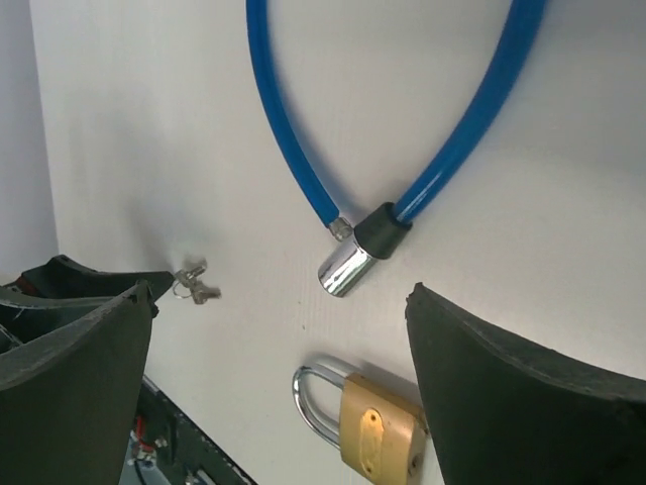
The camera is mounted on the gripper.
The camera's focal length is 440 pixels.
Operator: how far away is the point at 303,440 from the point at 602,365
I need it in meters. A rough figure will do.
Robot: approx 0.22m
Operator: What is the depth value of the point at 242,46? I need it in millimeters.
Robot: I'd say 290mm.
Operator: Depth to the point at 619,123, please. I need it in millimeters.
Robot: Around 167mm.
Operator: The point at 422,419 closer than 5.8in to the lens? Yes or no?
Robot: no
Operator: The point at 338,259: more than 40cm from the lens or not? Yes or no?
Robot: no
